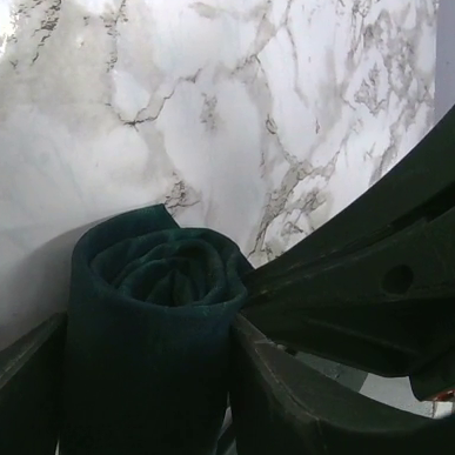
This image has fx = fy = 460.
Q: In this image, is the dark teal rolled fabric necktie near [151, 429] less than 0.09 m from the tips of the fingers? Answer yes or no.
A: yes
